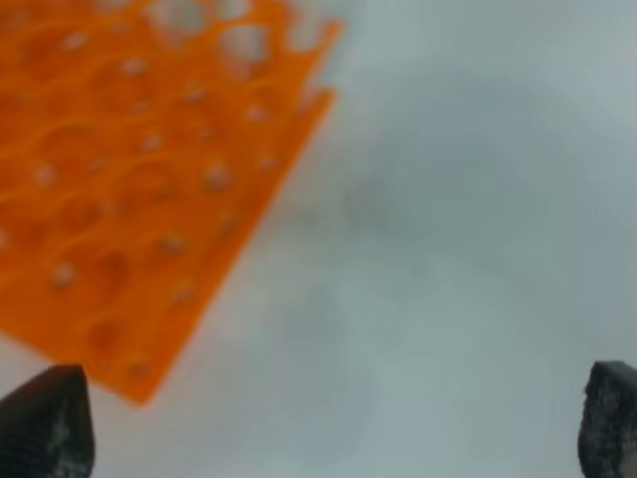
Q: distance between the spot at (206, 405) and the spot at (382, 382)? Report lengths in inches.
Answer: It comes to 3 in.
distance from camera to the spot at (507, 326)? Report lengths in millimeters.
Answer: Roughly 271 mm.
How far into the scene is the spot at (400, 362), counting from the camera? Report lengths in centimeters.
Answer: Roughly 26 cm from the viewpoint.
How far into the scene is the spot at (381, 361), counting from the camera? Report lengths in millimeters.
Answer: About 264 mm.
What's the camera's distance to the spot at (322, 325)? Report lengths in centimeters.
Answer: Approximately 27 cm.
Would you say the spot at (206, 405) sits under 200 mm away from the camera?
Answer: No
